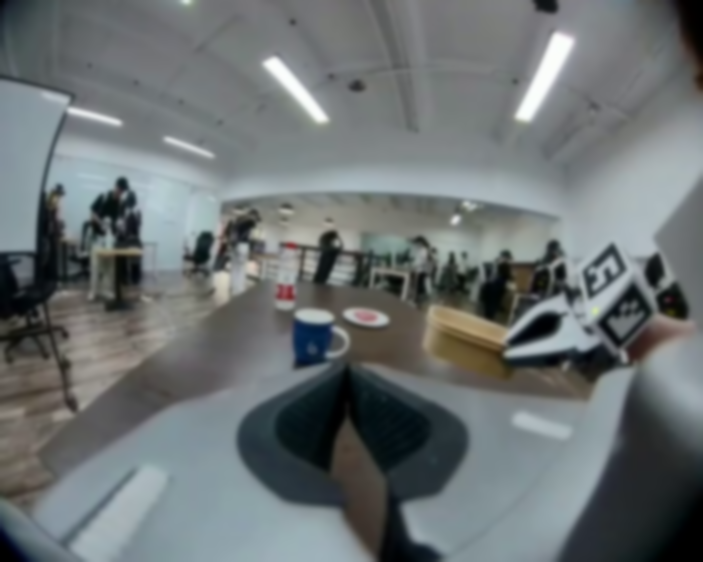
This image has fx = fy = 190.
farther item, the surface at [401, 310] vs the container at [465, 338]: the surface at [401, 310]
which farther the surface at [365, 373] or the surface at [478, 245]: the surface at [478, 245]
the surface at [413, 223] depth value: 16.3 ft
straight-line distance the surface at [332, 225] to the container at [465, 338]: 16.6 ft
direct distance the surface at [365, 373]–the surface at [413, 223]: 17.8 ft
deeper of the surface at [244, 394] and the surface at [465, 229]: the surface at [465, 229]
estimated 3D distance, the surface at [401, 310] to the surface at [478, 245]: 16.9 ft
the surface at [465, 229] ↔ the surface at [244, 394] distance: 18.9 ft
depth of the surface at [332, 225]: 16.4 ft
